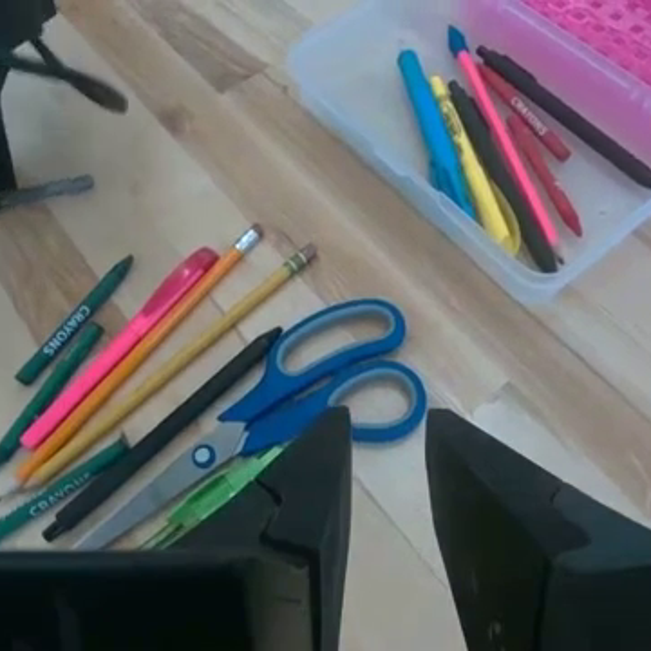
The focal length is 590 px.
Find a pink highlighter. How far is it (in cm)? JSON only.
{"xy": [188, 272], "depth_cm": 31.5}
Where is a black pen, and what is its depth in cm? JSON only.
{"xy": [103, 487], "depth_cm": 27.2}
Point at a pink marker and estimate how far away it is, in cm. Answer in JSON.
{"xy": [458, 42], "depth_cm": 37.1}
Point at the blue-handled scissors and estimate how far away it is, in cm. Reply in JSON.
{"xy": [264, 422], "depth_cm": 27.8}
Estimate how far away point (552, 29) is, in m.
0.338
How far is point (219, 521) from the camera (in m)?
0.064
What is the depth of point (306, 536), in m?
0.061
